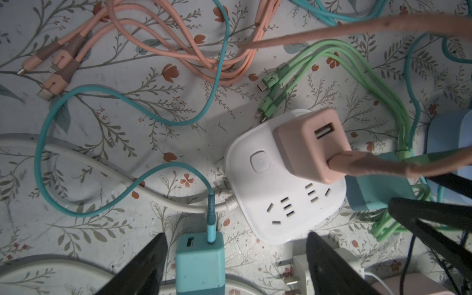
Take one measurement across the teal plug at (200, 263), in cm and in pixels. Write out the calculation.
Actual size ~ 3.9 cm
Edge pixels: (176, 263), (224, 263)
Apparent size = 224 - 176 = 48 px
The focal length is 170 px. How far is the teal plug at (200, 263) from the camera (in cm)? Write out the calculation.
Distance = focal length * actual size / apparent size = 170 * 3.9 / 48 = 13.8 cm
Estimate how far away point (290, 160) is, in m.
0.13
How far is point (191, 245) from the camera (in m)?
0.14
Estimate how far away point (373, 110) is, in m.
0.19
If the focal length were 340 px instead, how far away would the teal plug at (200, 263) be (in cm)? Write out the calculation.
Distance = focal length * actual size / apparent size = 340 * 3.9 / 48 = 27.6 cm
